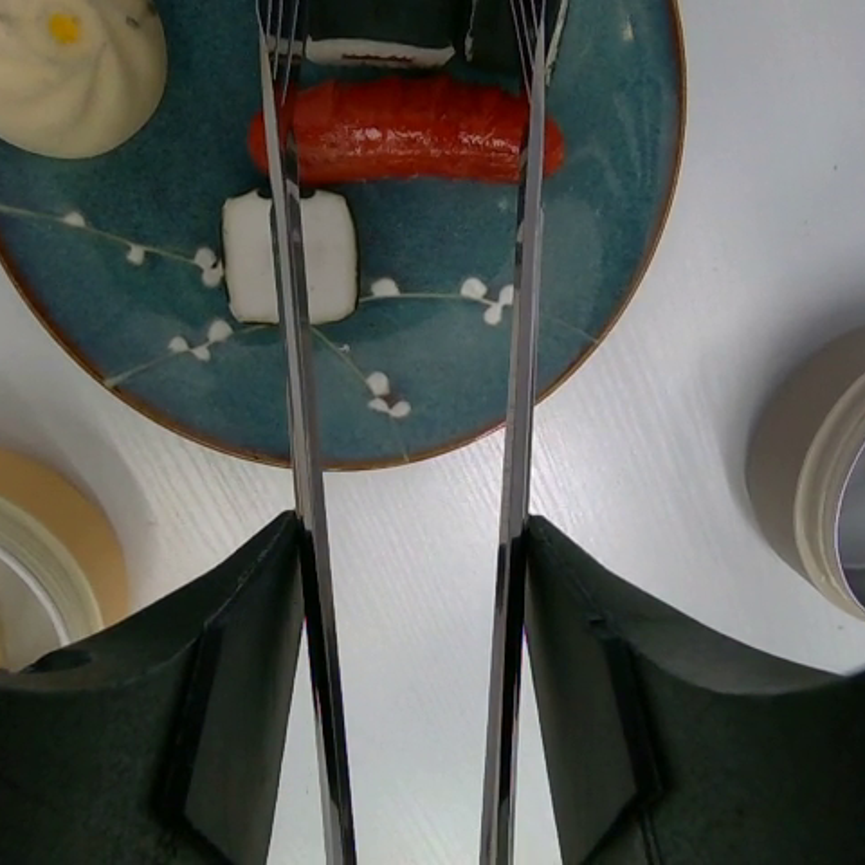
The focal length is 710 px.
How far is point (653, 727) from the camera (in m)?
0.064
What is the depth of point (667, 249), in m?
0.257
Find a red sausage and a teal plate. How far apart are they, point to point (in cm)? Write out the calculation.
Red sausage: pixel (390, 127), depth ≈ 20.4 cm
Teal plate: pixel (105, 242), depth ≈ 21.9 cm
Difference in the image plane ≈ 9.5 cm
Depth difference = 21.9 − 20.4 = 1.5 cm
Total distance = √(difference in the image plane² + depth difference²) = √(9.5² + 1.5²) = 9.6 cm
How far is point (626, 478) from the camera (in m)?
0.282
